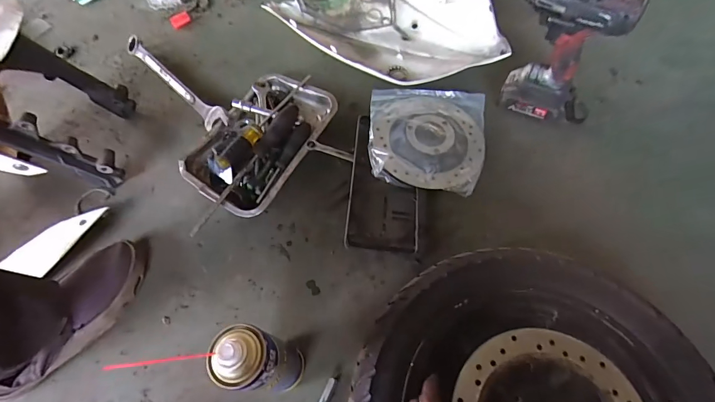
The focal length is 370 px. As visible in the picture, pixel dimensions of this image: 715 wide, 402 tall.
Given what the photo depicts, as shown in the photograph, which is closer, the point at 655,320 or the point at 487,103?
the point at 655,320

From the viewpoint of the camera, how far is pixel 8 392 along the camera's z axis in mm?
536

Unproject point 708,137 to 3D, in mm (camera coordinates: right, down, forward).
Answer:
(717, -130, 755)

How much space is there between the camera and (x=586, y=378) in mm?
427

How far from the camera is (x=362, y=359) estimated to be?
48.9 centimetres

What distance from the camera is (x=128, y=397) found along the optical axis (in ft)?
1.82

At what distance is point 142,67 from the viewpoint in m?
0.87

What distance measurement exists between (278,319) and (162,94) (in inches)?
22.70

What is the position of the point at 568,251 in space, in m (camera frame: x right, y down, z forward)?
(0.404, 0.098, 0.708)

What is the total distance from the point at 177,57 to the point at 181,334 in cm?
64.5

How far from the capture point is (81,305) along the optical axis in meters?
0.57

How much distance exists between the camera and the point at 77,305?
0.56m

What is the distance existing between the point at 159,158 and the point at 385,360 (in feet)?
1.97

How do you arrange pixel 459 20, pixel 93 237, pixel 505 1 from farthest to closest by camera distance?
pixel 459 20, pixel 505 1, pixel 93 237

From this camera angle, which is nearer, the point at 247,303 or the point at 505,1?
the point at 247,303

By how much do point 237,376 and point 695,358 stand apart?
0.53m

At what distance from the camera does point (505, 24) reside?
73.0 cm

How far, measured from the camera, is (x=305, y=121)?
2.411 ft

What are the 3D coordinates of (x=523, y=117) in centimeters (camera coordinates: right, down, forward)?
(32.4, -16.3, 72.0)

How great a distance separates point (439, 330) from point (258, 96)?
576 millimetres

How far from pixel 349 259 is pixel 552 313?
308mm

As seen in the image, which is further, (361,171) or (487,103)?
(487,103)

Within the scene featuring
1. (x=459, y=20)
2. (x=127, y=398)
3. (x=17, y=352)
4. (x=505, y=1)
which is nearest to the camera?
(x=17, y=352)
